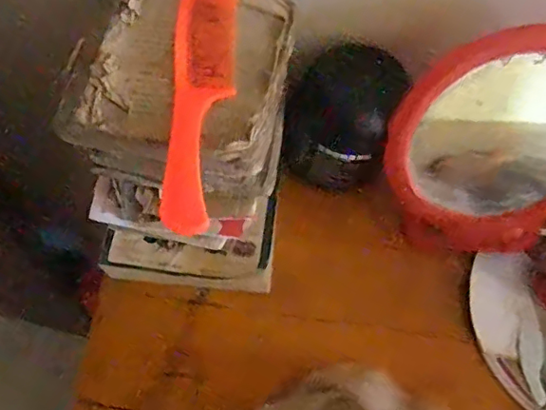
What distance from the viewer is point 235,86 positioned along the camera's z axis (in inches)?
15.97

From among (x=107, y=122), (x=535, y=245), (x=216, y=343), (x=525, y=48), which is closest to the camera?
(x=107, y=122)

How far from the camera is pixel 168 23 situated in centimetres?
42.9

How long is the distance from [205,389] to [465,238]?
0.980 feet

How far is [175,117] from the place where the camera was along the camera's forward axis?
38.6 centimetres

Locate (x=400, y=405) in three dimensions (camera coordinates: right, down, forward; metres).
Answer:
(0.114, 0.184, 0.506)

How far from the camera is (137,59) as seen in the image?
410 millimetres

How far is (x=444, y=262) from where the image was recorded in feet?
1.880

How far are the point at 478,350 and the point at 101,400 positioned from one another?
37.3cm

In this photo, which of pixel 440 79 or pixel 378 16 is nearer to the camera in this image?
pixel 440 79

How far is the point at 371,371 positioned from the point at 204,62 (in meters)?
0.317

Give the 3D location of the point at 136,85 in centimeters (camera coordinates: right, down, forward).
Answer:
(-10.3, -9.0, 40.0)

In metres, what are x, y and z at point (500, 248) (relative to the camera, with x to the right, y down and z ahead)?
(0.228, 0.046, 0.586)

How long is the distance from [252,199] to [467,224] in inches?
8.75

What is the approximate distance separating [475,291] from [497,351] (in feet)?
0.199

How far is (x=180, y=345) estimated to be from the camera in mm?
526

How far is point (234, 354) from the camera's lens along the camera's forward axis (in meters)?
0.528

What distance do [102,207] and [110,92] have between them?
12.2 centimetres

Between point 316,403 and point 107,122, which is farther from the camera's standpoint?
point 316,403

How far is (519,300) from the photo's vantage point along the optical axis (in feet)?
1.895

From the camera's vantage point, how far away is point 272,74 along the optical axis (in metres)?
0.416

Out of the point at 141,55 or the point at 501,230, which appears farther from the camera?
the point at 501,230

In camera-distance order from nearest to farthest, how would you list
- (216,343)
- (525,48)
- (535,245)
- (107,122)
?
(107,122)
(525,48)
(216,343)
(535,245)
